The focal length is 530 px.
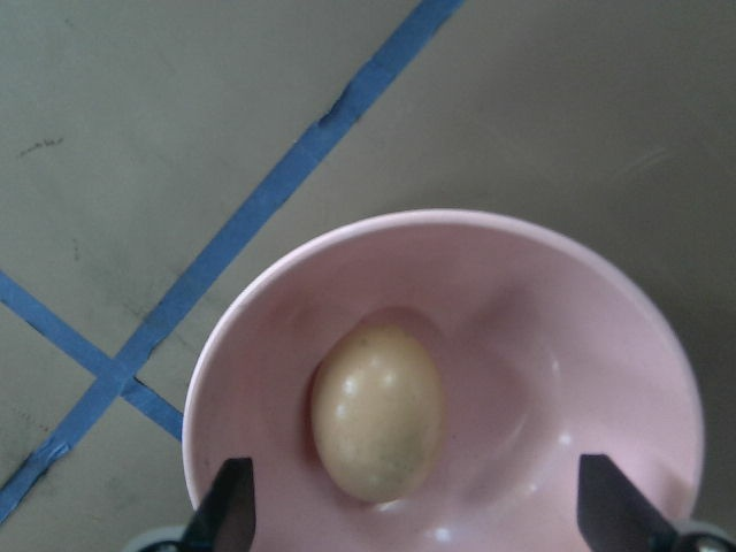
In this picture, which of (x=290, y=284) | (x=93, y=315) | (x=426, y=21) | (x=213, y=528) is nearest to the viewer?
(x=213, y=528)

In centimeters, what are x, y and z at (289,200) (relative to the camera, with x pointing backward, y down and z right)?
(-17.9, -2.5, -2.8)

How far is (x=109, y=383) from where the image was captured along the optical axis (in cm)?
20.1

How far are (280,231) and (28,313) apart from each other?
101 millimetres

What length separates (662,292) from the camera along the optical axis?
18.0 cm

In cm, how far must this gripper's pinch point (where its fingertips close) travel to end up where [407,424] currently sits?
1.3

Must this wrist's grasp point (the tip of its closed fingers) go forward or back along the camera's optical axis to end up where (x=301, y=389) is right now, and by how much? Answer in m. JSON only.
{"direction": "forward", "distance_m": 0.022}

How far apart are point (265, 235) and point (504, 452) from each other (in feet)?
0.371

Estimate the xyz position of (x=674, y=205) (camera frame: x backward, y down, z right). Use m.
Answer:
(-0.173, -0.023, 0.098)

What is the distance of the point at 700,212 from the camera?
17.3cm

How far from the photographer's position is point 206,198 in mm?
182

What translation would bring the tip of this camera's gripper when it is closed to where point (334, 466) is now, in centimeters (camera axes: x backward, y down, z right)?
(-0.8, 0.2, -2.4)

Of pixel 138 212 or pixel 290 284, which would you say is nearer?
pixel 290 284

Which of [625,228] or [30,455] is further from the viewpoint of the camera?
[30,455]

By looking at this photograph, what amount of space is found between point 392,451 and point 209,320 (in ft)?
0.265

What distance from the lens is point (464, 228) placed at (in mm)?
126

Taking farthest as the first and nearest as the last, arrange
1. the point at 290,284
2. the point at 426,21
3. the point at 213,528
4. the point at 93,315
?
the point at 93,315 → the point at 426,21 → the point at 290,284 → the point at 213,528

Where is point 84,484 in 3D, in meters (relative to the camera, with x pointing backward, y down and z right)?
(-0.213, 0.084, -0.116)

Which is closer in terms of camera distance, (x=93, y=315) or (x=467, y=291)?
(x=467, y=291)

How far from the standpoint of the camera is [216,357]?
13.9 cm

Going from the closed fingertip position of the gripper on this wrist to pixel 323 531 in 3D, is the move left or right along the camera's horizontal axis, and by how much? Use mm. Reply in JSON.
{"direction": "left", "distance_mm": 28}

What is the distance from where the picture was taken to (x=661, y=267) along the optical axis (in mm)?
178

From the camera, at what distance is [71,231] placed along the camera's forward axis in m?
0.188

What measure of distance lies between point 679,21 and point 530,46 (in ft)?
0.147

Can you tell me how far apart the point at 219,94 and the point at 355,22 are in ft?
0.163

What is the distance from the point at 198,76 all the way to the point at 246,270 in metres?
0.066

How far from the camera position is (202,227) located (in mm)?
184
